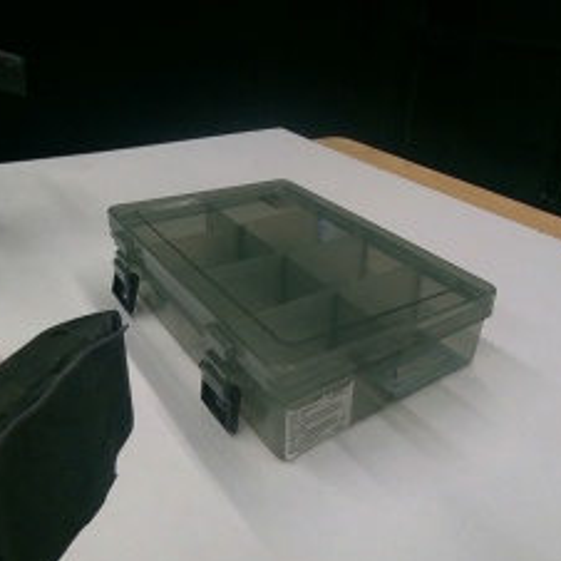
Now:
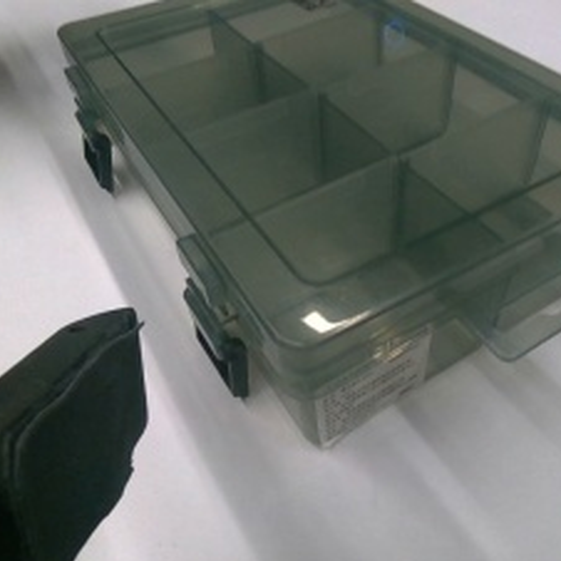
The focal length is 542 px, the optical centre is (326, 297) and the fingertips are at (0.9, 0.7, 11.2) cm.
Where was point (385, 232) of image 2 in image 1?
[327, 323]
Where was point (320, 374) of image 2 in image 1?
[291, 393]
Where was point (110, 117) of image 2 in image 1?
[147, 262]
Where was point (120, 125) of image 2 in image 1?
[159, 265]
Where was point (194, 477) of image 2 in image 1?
[202, 481]
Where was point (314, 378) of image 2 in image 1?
[287, 395]
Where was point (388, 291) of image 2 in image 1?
[330, 347]
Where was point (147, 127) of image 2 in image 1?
[179, 267]
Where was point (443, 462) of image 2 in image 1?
[363, 469]
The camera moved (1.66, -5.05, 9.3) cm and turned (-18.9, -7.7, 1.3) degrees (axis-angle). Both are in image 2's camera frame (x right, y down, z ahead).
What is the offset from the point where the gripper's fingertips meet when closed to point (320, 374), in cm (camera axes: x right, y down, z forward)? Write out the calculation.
In image 1: (291, 393)
Lens distortion: small
Without the rotation = (291, 393) rotated by (18.9, 7.7, -1.3) degrees = (365, 212)
Parallax in y = 212 - 374 = -162 px
Pixels from centre = 212 - 297 = -85 px
Depth = (focal length · move down - pixels from centre · move ahead) / parallax = (542 · (-5.05) - (-85) · 9.3) / (-162) = (-2737.1 - (-790.5)) / (-162) = -1946.6 / (-162) = 12.0 cm
Right of the camera = (x - centre x) · depth / focal length = (320 - 326) · 12.0 / 542 = -0.1 cm
Down from the camera = (y - centre y) · depth / focal length = (374 - 297) · 12.0 / 542 = 1.7 cm
From the fingertips = (right, down, depth) - fingertips = (-0.1, 1.7, 12.0) - (0.9, 0.7, 11.2) = (-1.0, 1.0, 0.8) cm
Between the fingers? maybe
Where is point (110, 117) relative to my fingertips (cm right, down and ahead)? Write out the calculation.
In image 1: (147, 262)
Lens distortion: small
Without the rotation = (147, 262) rotated by (18.9, 7.7, -1.3) degrees = (212, 80)
Parallax in x = 212 - 110 = 102 px
Pixels from centre = 212 - 326 = -114 px
Depth = (focal length · move right - pixels from centre · move ahead) / parallax = (542 · 1.66 - (-114) · 9.3) / 102 = (899.72 - (-1060.2)) / 102 = 1959.92 / 102 = 19.2 cm
Right of the camera = (x - centre x) · depth / focal length = (110 - 326) · 19.2 / 542 = -7.7 cm
Down from the camera = (y - centre y) · depth / focal length = (117 - 297) · 19.2 / 542 = -6.4 cm
From the fingertips = (right, down, depth) - fingertips = (-7.7, -6.4, 19.2) - (0.9, 0.7, 11.2) = (-8.6, -7.1, 8.0) cm
Between the fingers? no
